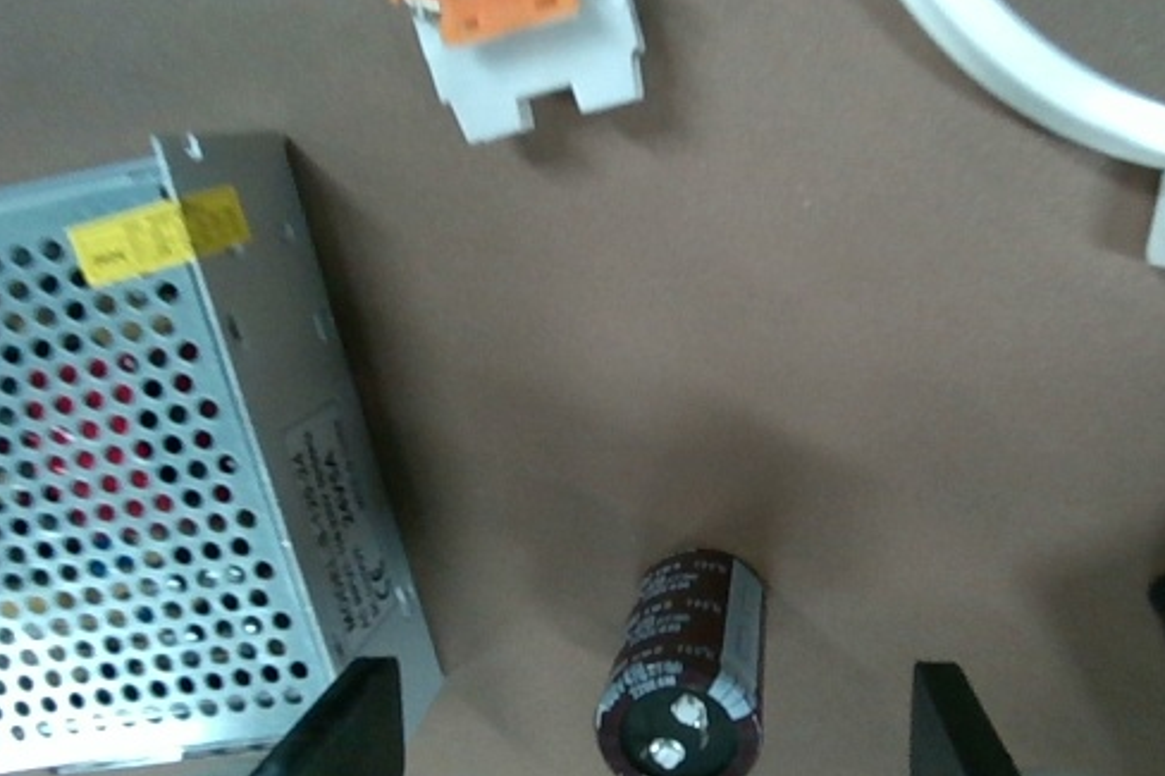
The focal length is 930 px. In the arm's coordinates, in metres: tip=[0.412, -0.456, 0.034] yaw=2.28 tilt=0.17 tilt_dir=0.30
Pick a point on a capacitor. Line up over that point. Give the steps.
Capacitor: at (681, 667)
Where the gripper would land: (656, 718)
Error right in the picture ~ 0.005 m
Error up in the picture ~ 0.012 m
Picture right, in the arm's axes = (cos(yaw), sin(yaw)) = (cos(2.28), sin(2.28)) = (-0.651, 0.759)
Picture up, in the arm's axes = (-sin(yaw), cos(yaw)) = (-0.759, -0.651)
Move = error right * picture right + error up * picture up = 0.005 * (-0.651, 0.759) + 0.012 * (-0.759, -0.651) = (-0.012, -0.004) m
Target = tip + move = (0.412, -0.456) + (-0.012, -0.004) = (0.400, -0.460) m
Distance to move = sqrt((-0.012)**2 + (-0.004)**2) = 0.013 m
Lined up already (within 0.02 m)? 0.013 < 0.02, so yes
